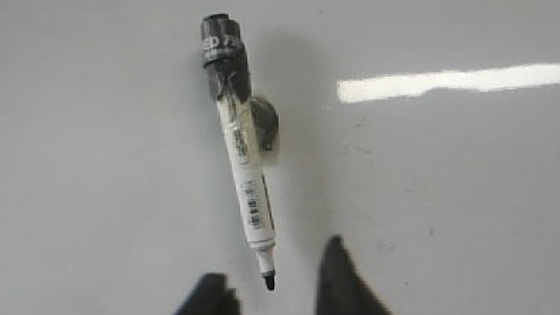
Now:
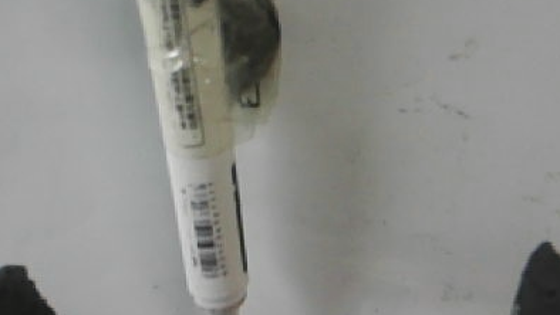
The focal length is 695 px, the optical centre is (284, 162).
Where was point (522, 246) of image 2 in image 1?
[412, 217]
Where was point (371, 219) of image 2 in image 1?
[333, 210]
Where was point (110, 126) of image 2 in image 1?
[202, 175]
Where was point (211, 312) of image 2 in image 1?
[258, 250]
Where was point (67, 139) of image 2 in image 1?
[182, 184]
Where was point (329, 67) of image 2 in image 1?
[302, 135]
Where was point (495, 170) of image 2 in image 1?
[389, 178]
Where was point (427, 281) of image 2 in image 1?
[367, 242]
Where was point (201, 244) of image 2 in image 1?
[251, 211]
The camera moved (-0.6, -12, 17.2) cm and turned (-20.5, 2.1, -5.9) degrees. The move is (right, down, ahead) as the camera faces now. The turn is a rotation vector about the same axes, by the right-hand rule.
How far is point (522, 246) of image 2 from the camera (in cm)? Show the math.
Same point in image 1: (412, 217)
Lens distortion: small
With the camera's turn undone = (412, 217) rotated by (20.5, -2.1, 5.9) degrees = (396, -24)
Shift in y = -24 - 246 = -270 px
Pixels from centre = -24 - 162 = -186 px
Depth = (focal length * move down - pixels from centre * move ahead) / shift = (695 * (-12) - (-186) * 17.2) / (-270) = (-8340 - (-3199.2)) / (-270) = -5140.8 / (-270) = 19.0 cm
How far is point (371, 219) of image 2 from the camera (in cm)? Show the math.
Same point in image 1: (333, 210)
Lens distortion: small
With the camera's turn undone = (333, 210) rotated by (20.5, -2.1, 5.9) degrees = (317, -40)
Shift in y = -40 - 219 = -259 px
Pixels from centre = -40 - 162 = -202 px
Depth = (focal length * move down - pixels from centre * move ahead) / shift = (695 * (-12) - (-202) * 17.2) / (-259) = (-8340 - (-3474.4)) / (-259) = -4865.6 / (-259) = 18.8 cm
